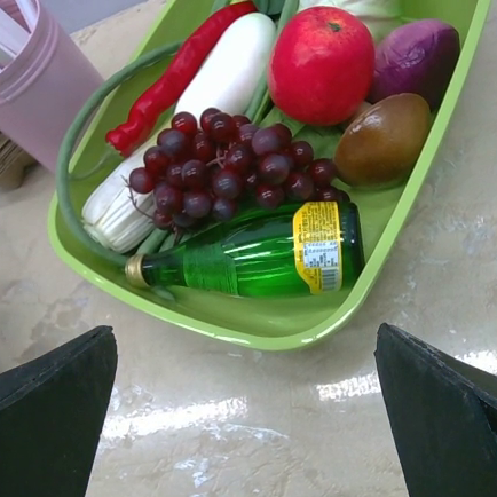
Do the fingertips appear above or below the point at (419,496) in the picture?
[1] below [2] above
2

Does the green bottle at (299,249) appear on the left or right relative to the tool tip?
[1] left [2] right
2

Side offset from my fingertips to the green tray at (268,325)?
1.7 cm to the right

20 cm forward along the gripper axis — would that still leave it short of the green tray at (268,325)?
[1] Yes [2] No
2

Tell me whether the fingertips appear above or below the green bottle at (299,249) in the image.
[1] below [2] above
1

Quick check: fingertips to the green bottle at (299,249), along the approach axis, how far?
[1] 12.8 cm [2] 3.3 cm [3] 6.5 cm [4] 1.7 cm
1

